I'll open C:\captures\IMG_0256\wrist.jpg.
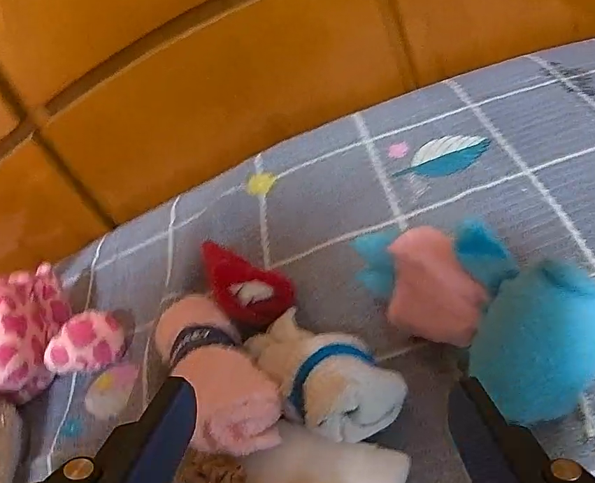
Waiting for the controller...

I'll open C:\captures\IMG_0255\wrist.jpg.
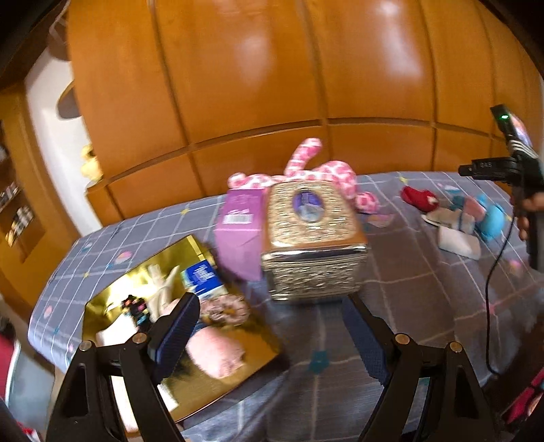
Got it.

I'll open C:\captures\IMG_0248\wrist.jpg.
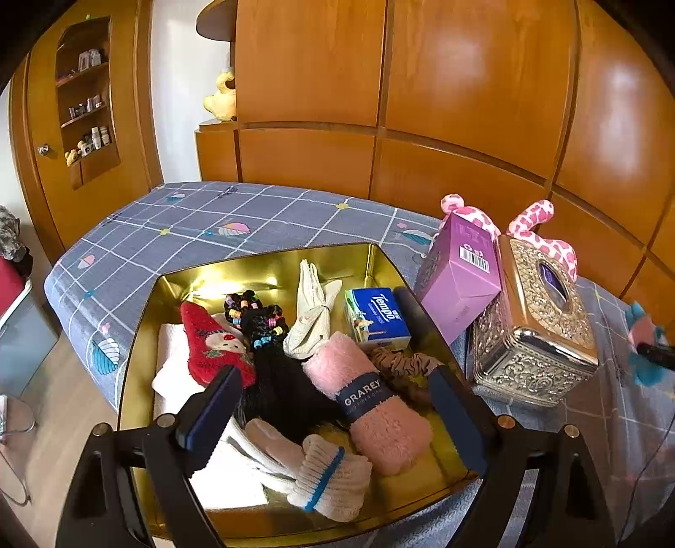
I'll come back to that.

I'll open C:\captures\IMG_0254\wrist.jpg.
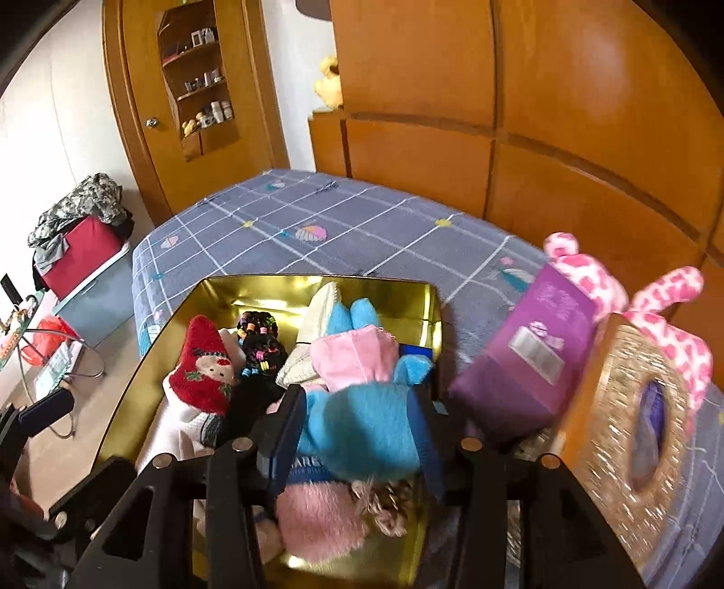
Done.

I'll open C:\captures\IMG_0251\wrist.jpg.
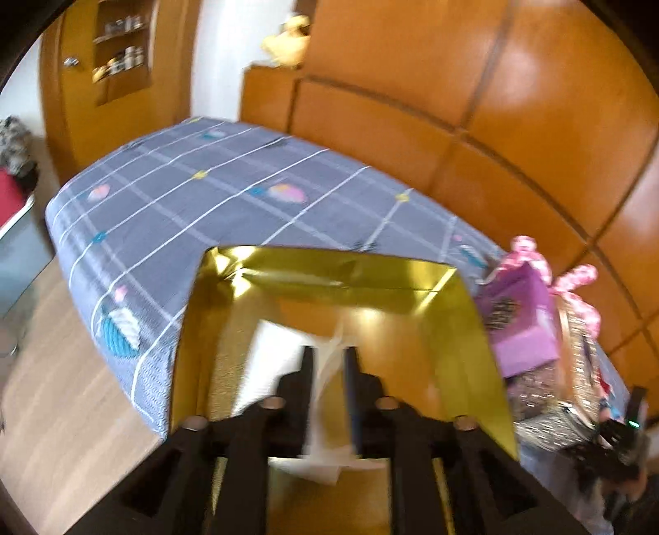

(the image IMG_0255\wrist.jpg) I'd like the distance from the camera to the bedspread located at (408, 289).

0.249 m, roughly.

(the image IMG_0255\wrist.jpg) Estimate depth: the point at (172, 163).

It's 0.557 m away.

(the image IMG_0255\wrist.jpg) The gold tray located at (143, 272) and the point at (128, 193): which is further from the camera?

I think the point at (128, 193).

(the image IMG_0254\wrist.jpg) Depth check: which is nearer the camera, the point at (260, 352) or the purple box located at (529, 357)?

the purple box located at (529, 357)

